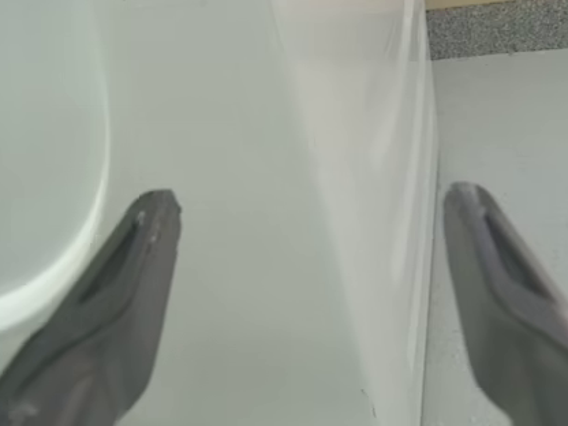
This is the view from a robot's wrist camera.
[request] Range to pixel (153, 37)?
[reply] 8.7 in
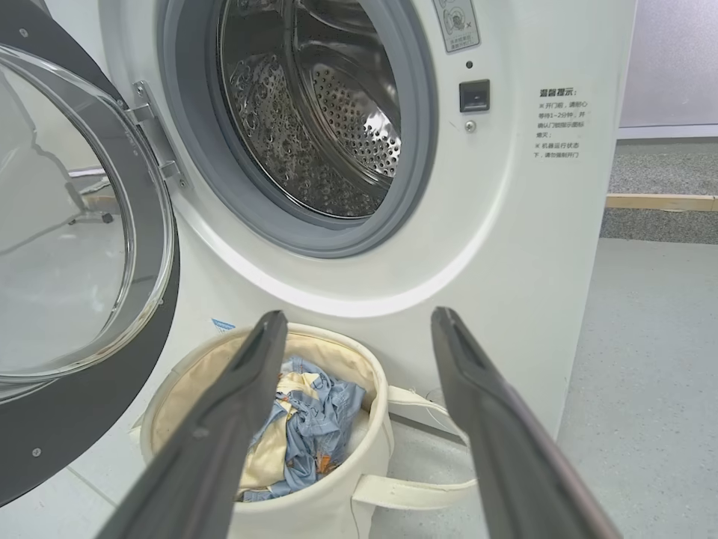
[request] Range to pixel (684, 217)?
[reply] 30.9 in
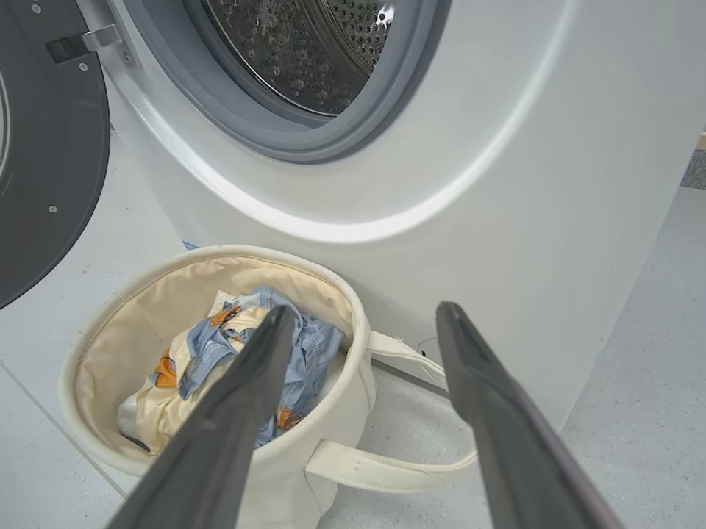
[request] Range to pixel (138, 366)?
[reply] 15.9 in
